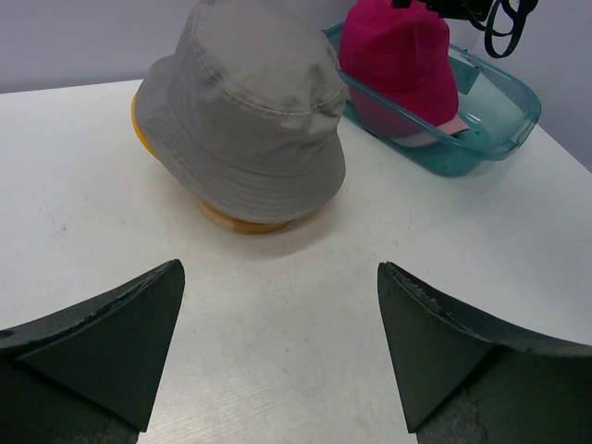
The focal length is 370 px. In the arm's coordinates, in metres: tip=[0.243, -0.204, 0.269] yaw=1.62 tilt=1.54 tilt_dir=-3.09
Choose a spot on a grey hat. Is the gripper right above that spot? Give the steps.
Grey hat: pixel (239, 111)
Spot straight below the gripper: (252, 402)
Offset right in the image: about -0.036 m
Offset up in the image: about 0.180 m
Image right, in the arm's axes = (cos(yaw), sin(yaw)) = (cos(1.62), sin(1.62)) = (-0.049, 0.999)
Image up, in the arm's axes = (-sin(yaw), cos(yaw)) = (-0.999, -0.049)
Move = offset right * image right + offset up * image up = -0.036 * (-0.049, 0.999) + 0.180 * (-0.999, -0.049) = (-0.178, -0.045) m
New position = tip + move = (0.243, -0.204) + (-0.178, -0.045) = (0.065, -0.249) m
Distance to move = sqrt((-0.178)^2 + (-0.045)^2) = 0.184 m
Lined up (within 0.02 m)? 0.184 >= 0.02, so no
